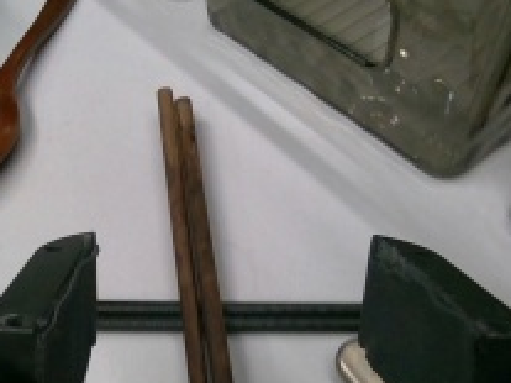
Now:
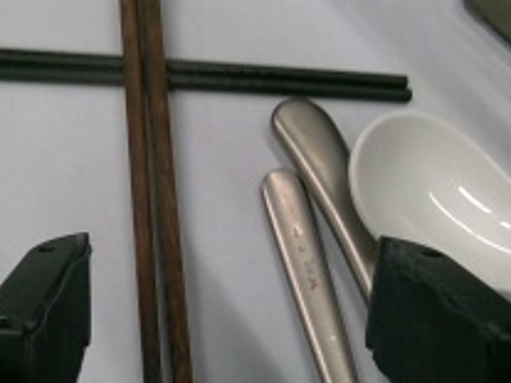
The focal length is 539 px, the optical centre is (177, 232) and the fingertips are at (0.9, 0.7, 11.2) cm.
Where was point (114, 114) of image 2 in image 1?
[175, 361]
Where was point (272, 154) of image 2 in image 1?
out of view
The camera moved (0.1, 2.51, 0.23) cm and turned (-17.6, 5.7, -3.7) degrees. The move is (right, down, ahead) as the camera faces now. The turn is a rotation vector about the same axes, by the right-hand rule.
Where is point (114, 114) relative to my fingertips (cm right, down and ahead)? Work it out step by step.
In image 1: (175, 361)
Lens distortion: small
Without the rotation = (175, 361) rotated by (17.6, -5.7, 3.7) degrees = (119, 191)
Shift in y = 191 - 114 = 77 px
Pixels from centre = 191 - 232 = -41 px
Depth = (focal length × move down - pixels from centre × move ahead) / shift = (539 × 2.51 - (-41) × 0.23) / 77 = (1352.89 - (-9.43)) / 77 = 1362.32 / 77 = 17.7 cm
Right of the camera = (x - centre x) × depth / focal length = (114 - 177) × 17.7 / 539 = -2.1 cm
Down from the camera = (y - centre y) × depth / focal length = (114 - 232) × 17.7 / 539 = -3.9 cm
Offset = (right, down, depth) - fingertips = (-2.1, -3.9, 17.7) - (0.9, 0.7, 11.2) = (-3.0, -4.6, 6.5) cm
Would the fingertips close on that exact spot? no
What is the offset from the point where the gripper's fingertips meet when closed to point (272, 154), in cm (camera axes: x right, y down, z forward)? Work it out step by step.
In image 1: out of view, so can't triangulate
Depth by eye ≈ 16.6 cm
Right of the camera = (x - centre x) × depth / focal length = (272 - 177) × 16.6 / 539 = 2.9 cm
Down from the camera = (y - centre y) × depth / focal length = (154 - 232) × 16.6 / 539 = -2.4 cm
Offset = (right, down, depth) - fingertips = (2.9, -2.4, 16.6) - (0.9, 0.7, 11.2) = (2.0, -3.1, 5.4) cm
Would the fingertips close on that exact spot? no
